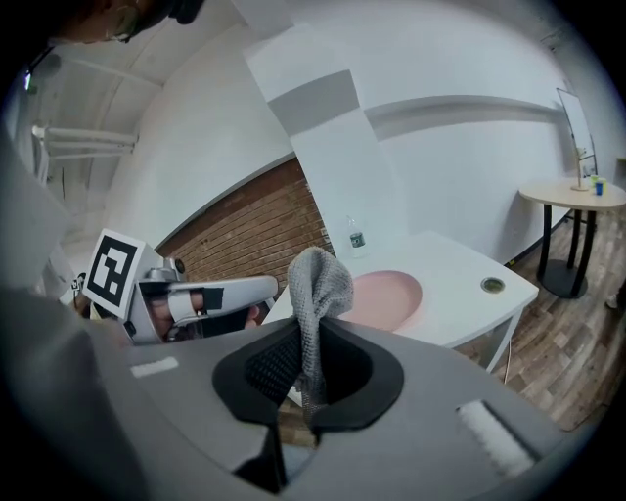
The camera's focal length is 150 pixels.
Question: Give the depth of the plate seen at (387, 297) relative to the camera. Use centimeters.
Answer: About 37.9 cm.

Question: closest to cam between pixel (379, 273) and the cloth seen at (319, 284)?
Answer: The cloth seen at (319, 284) is nearer the lens.

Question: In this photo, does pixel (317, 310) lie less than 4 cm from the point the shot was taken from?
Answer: no

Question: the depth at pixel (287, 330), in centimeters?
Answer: Depth: 8.1 cm.

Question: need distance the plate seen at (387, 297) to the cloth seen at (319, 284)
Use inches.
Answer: About 14.2 in.

